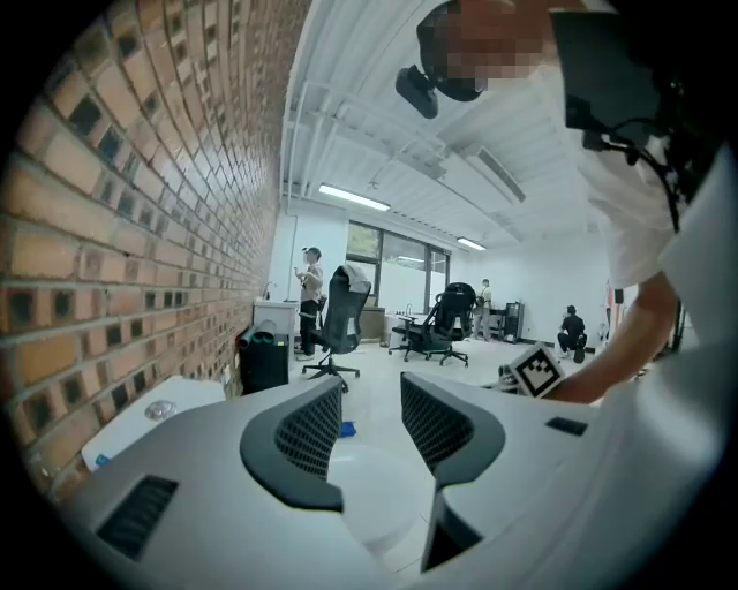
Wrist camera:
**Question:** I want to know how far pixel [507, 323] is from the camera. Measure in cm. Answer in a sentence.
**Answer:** In this image, the depth of pixel [507, 323] is roughly 387 cm.

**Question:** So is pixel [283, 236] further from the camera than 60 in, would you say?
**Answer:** Yep.

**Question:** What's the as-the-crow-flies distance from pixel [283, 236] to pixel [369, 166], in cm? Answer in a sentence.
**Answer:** The actual distance between pixel [283, 236] and pixel [369, 166] is close to 193 cm.

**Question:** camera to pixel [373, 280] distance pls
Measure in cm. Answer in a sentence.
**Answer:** The camera is separated from pixel [373, 280] by 400 cm.

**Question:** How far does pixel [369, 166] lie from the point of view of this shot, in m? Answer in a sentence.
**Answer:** From where the picture was taken, pixel [369, 166] is about 2.34 m away.

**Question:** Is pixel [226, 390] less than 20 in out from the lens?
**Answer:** Nope.

